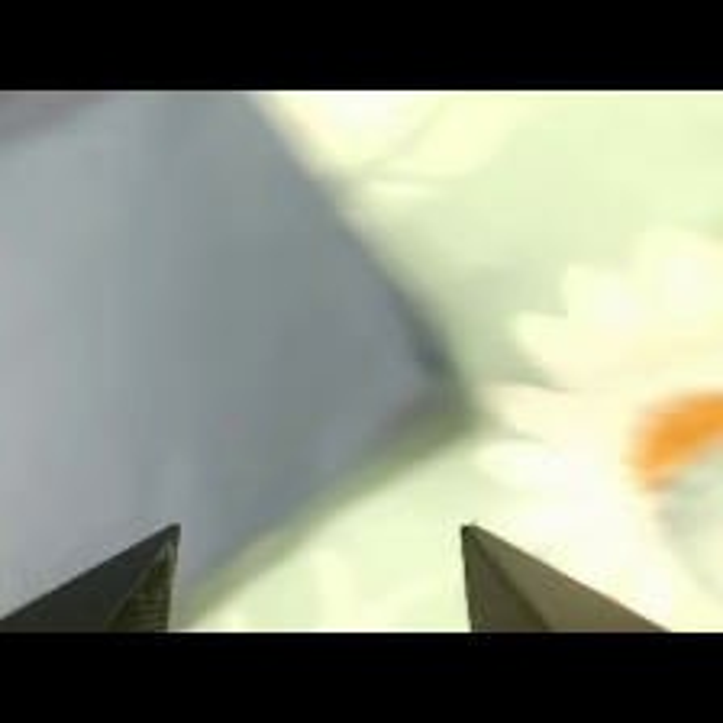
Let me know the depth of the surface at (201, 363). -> Close to 30.0 cm.
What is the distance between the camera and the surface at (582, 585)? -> Somewhere near 15.3 cm.
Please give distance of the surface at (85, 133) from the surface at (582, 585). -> roughly 25.9 cm
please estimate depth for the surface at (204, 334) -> The camera is 29.4 cm from the surface at (204, 334).
